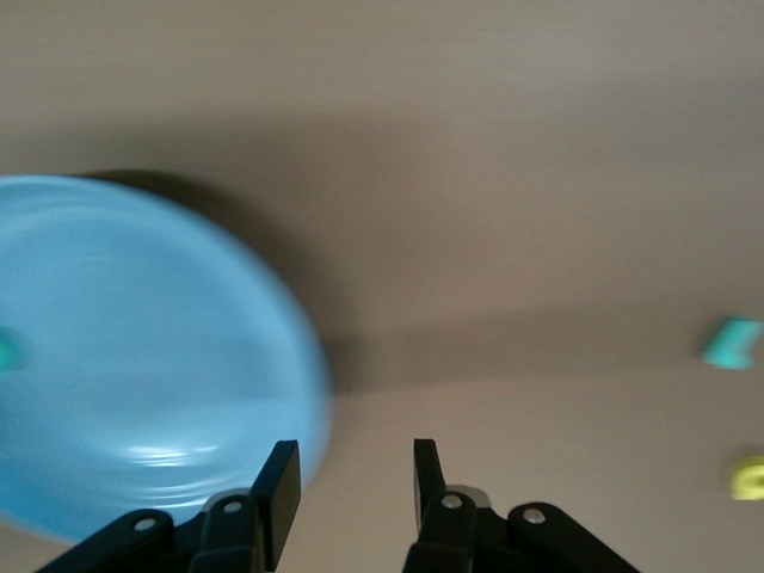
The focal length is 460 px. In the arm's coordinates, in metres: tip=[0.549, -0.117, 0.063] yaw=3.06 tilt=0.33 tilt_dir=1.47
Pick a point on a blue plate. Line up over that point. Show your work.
Blue plate: at (160, 357)
Spot straight below the gripper: (365, 357)
Offset right in the image ~ -0.098 m
Offset up in the image ~ 0.007 m
Image right, in the arm's axes = (cos(yaw), sin(yaw)) = (cos(3.06), sin(3.06)) = (-0.997, 0.082)
Image up, in the arm's axes = (-sin(yaw), cos(yaw)) = (-0.082, -0.997)
Move = offset right * image right + offset up * image up = -0.098 * (-0.997, 0.082) + 0.007 * (-0.082, -0.997) = (0.097, -0.015) m
Target = tip + move = (0.549, -0.117) + (0.097, -0.015) = (0.646, -0.132) m
Distance to move = sqrt(0.097**2 + (-0.015)**2) = 0.098 m
Lined up before the move (within 0.02 m)? 0.098 >= 0.02, so no
